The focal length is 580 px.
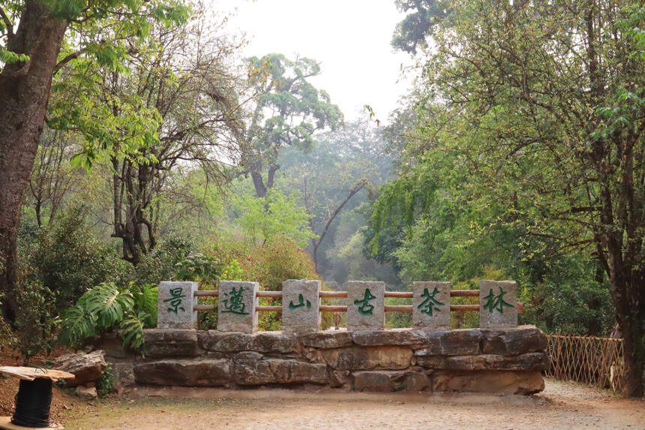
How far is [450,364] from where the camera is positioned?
27.7 ft

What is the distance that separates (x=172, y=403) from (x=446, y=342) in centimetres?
394

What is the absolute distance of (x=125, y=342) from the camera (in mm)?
8523

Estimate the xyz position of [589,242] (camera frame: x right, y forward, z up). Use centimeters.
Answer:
(405, 885, -41)

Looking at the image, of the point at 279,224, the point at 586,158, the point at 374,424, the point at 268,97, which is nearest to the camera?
the point at 374,424

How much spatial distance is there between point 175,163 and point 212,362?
5464 mm

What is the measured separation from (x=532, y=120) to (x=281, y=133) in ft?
90.2

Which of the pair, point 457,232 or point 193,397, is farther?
point 457,232

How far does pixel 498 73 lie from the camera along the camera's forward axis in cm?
884

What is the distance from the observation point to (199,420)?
275 inches

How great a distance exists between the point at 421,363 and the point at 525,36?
5.04 metres

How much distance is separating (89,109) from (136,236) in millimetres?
4007

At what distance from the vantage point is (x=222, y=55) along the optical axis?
41.0 ft

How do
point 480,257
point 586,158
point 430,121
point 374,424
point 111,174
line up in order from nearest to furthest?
point 374,424, point 586,158, point 430,121, point 480,257, point 111,174

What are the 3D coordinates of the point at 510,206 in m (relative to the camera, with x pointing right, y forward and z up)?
(3.29, 10.19, 0.14)

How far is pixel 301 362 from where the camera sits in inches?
338

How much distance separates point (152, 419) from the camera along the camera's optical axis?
6.98m

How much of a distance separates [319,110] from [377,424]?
30319 mm

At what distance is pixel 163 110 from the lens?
12141mm

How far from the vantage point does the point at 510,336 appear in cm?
837

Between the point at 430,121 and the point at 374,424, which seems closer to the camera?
the point at 374,424

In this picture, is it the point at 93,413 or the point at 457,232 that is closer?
the point at 93,413

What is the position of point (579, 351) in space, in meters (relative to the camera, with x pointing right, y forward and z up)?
(5.20, 11.78, -2.76)
